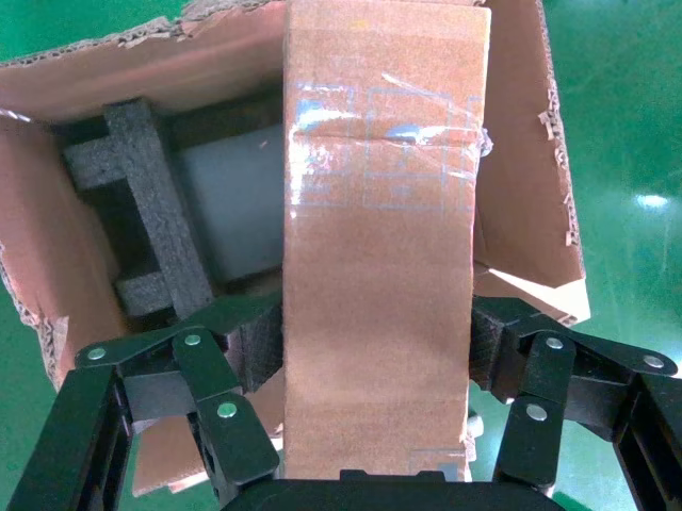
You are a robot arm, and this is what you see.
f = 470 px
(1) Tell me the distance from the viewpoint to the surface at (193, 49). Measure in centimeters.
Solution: 32.1 centimeters
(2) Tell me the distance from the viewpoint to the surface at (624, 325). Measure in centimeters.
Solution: 66.1 centimeters
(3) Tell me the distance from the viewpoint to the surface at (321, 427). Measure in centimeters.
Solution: 12.8 centimeters
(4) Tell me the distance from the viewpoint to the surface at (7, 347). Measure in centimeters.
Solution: 52.3 centimeters
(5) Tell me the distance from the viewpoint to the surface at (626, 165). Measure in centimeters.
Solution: 60.5 centimeters
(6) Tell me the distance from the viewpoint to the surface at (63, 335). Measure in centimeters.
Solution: 32.8 centimeters
